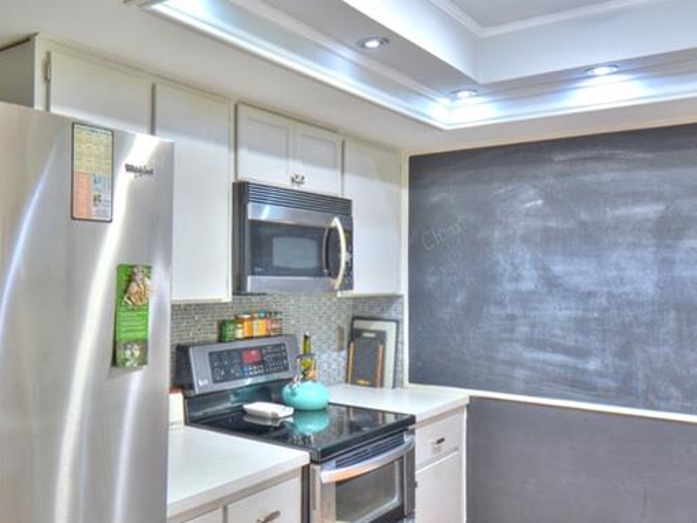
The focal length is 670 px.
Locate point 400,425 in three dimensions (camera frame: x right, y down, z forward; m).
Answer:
(0.19, 0.65, 2.68)

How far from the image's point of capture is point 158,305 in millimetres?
1473

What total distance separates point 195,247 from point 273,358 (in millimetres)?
852

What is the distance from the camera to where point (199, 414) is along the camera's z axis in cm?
251

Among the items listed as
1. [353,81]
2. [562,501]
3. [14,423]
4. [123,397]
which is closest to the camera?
[14,423]

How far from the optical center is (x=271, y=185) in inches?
103

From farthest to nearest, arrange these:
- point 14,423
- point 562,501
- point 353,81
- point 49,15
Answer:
point 562,501 → point 353,81 → point 49,15 → point 14,423

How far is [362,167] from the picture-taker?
332cm

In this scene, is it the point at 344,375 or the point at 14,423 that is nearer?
the point at 14,423

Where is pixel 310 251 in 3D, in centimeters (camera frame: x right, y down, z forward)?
(-17, -4, 282)

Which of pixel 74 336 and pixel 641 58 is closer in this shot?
pixel 74 336

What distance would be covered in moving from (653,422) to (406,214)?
149 cm

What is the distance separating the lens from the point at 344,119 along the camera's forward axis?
2913 mm

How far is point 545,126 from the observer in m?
3.17

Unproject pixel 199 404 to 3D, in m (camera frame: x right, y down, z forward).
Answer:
(-0.58, 0.56, 2.52)

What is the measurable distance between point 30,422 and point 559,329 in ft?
8.81

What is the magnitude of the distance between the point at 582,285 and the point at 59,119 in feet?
8.71

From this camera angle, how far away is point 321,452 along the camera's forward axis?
2195 millimetres

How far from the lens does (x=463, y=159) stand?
3572 mm

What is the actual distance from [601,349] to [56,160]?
8.92 feet

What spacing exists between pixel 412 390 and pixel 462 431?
31 cm

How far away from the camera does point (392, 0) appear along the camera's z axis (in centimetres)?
216

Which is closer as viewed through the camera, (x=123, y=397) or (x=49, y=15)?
(x=123, y=397)
